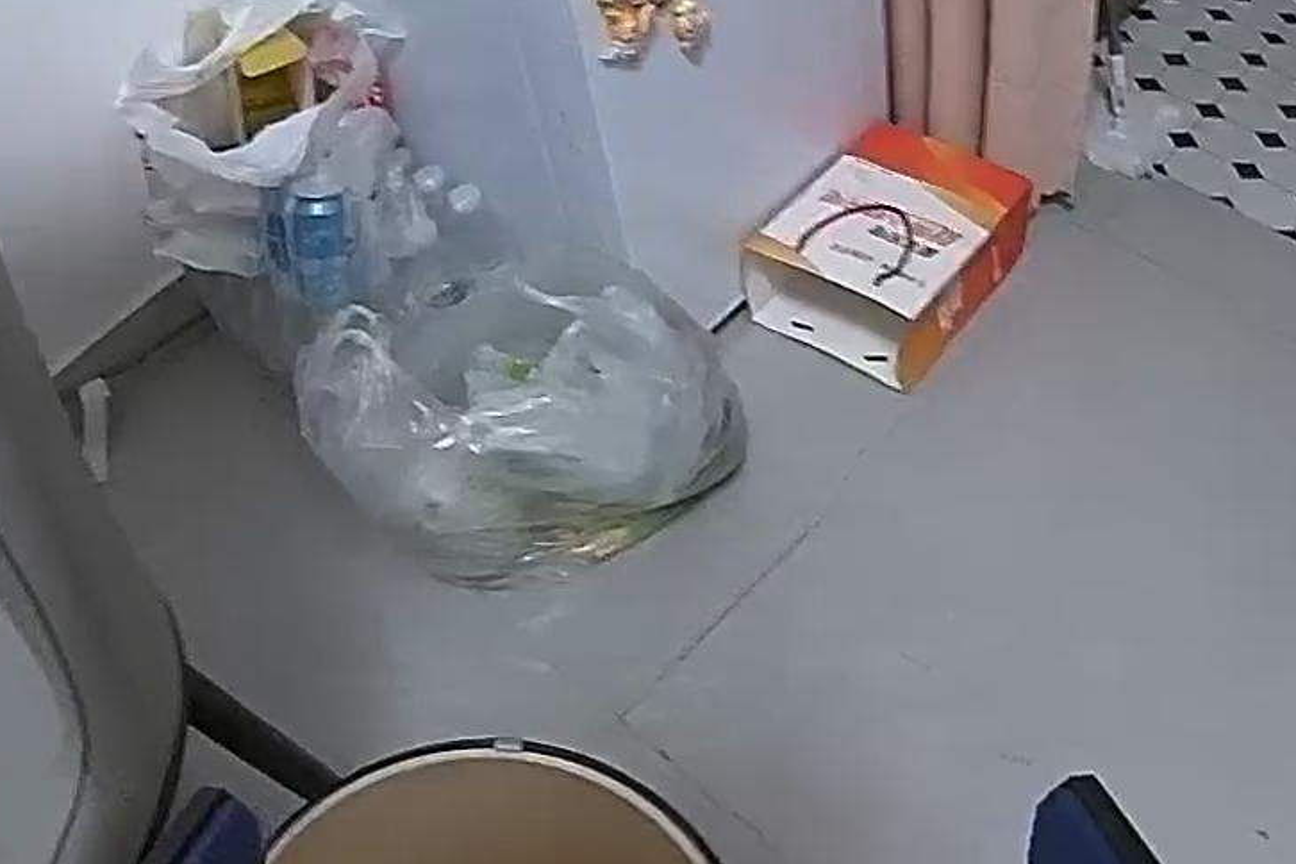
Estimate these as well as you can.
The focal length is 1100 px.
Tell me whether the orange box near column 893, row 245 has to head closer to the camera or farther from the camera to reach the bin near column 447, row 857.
Closer.
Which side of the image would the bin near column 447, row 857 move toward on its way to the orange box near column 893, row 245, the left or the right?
Right.
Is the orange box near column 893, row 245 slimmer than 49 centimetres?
Yes.
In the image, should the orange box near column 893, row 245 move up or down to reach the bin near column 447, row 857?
Down.
